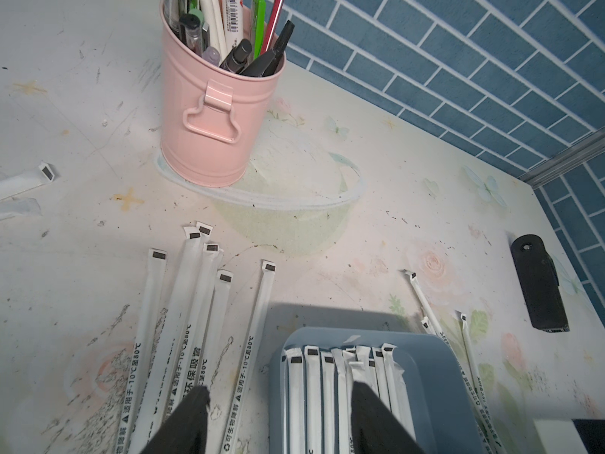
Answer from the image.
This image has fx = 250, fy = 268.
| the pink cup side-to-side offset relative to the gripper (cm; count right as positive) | -5 |
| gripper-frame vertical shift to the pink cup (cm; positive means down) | -9 |
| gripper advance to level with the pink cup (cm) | 14 |
